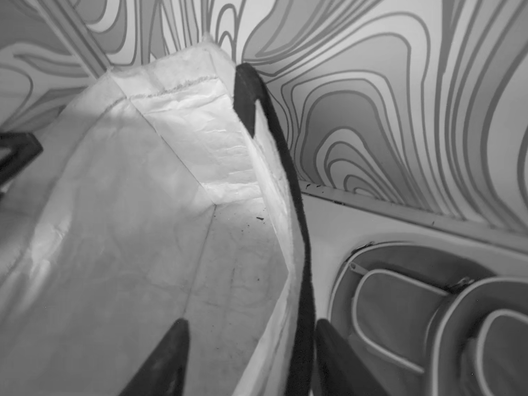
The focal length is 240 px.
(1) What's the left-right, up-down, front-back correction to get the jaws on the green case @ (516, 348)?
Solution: It needs 21.9 centimeters to the right, 10.2 centimeters down and 6.2 centimeters forward.
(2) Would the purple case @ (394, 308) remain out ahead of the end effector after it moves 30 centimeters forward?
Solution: No.
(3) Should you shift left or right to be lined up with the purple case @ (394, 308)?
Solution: Right, no doubt.
